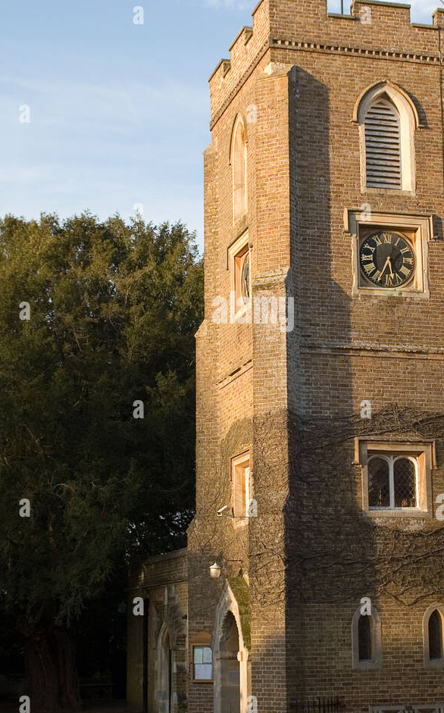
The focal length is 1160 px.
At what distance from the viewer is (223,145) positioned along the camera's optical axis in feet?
80.5

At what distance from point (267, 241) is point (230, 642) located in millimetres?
7484

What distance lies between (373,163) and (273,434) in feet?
18.6

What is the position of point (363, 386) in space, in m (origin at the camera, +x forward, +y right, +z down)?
(20.76, 2.54, 0.53)

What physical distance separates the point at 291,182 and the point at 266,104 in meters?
1.59

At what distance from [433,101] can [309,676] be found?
11.0m

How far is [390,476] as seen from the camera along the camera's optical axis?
68.2ft

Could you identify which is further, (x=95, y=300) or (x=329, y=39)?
(x=95, y=300)

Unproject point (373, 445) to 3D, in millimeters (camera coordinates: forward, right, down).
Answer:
(20543, 2690, 1577)

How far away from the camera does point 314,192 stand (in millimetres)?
21282

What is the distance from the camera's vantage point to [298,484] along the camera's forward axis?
2004 centimetres

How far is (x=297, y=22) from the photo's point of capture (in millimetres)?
21747

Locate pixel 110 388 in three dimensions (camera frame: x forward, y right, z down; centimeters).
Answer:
(3019, -290, 83)

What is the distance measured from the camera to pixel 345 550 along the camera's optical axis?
20.0 metres

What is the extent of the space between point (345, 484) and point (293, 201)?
17.1 feet

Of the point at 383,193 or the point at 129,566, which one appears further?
the point at 129,566

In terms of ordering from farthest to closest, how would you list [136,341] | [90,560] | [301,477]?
[136,341] > [90,560] > [301,477]

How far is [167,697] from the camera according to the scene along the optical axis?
84.2 feet

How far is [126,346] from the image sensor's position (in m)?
33.6

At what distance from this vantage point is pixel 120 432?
30.3 m

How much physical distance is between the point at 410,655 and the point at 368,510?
8.48 ft

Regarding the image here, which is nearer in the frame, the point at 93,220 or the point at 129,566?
the point at 129,566

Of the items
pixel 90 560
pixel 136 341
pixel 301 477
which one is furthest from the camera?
pixel 136 341
